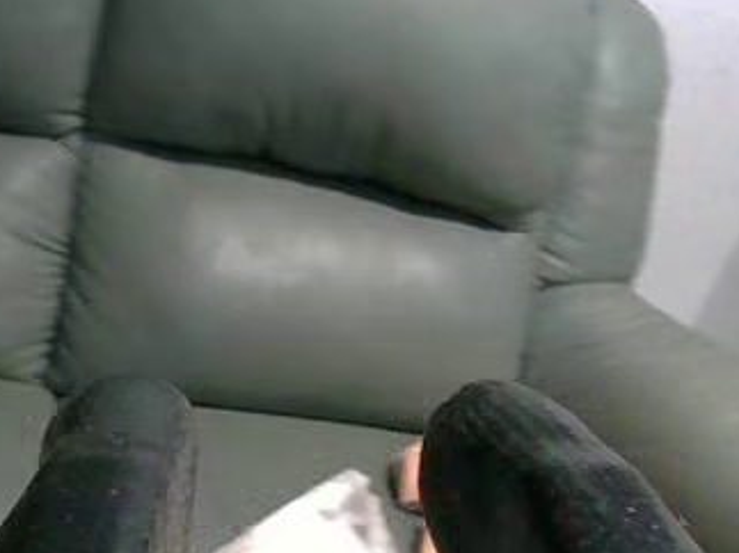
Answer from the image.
From this vantage point, how far off is the surface at <255, 37> in inches? Tell me briefly. Around 35.4 inches.
Which is farther from the spot the photo was taken from, the surface at <486, 263> or the surface at <346, 508>? Answer in a sentence. The surface at <486, 263> is further away.
Could you check which is nearer to the camera, the surface at <72, 263> or the surface at <477, 316>? Answer in a sentence. That would be the surface at <72, 263>.
please estimate depth for the surface at <424, 87>
Answer in inches. Answer in a sentence. I'd estimate 37.8 inches.
